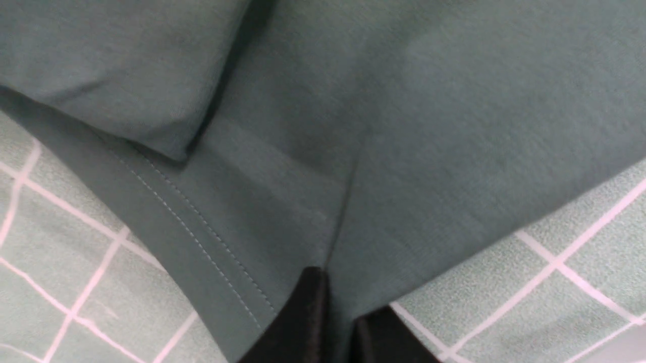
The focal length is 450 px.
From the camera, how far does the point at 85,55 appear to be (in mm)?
123

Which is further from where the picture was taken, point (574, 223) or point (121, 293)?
point (121, 293)

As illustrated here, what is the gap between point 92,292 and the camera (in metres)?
0.180

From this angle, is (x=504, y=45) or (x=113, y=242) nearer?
(x=504, y=45)

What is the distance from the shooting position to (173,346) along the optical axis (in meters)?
0.186

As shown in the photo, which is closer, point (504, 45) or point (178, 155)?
point (504, 45)

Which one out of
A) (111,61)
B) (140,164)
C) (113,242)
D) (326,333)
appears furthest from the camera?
(113,242)

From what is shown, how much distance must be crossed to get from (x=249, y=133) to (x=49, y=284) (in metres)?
0.113

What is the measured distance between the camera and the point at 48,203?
6.41 inches

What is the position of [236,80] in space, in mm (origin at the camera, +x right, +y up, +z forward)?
(-25, 30, 128)

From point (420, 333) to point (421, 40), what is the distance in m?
0.104

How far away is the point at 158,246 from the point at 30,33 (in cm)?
7.4

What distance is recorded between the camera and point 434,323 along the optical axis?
0.162m

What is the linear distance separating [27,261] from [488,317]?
6.83 inches

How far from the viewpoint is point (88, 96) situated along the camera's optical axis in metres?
0.128

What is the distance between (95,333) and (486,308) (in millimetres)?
155

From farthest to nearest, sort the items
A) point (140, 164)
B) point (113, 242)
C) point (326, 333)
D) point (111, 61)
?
point (113, 242) > point (140, 164) > point (111, 61) > point (326, 333)

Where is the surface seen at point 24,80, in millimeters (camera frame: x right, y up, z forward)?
(-85, 30, 129)

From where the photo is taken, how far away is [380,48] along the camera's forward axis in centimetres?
11.4

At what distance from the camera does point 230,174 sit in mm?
140

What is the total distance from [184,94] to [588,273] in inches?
5.30

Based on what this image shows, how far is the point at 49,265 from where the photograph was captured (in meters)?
0.176

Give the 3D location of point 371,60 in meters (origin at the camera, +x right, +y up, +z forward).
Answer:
(0.012, 0.032, 0.116)
